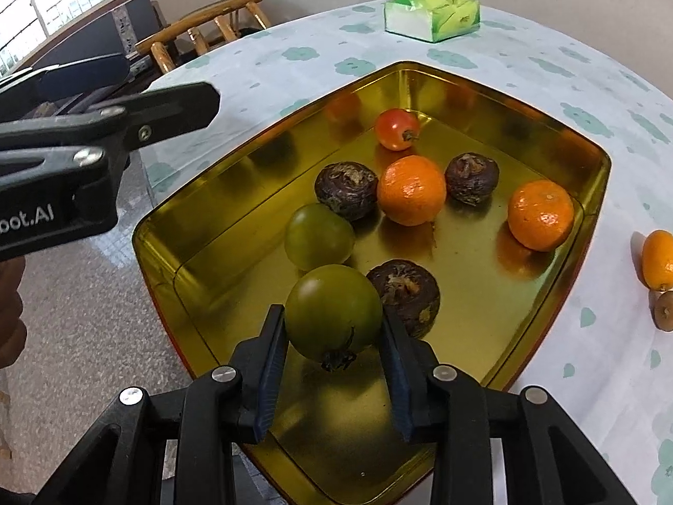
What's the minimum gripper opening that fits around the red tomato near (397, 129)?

0.032 m.

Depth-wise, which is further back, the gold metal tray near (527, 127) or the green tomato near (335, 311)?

The gold metal tray.

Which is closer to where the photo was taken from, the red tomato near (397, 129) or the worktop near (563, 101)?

The red tomato.

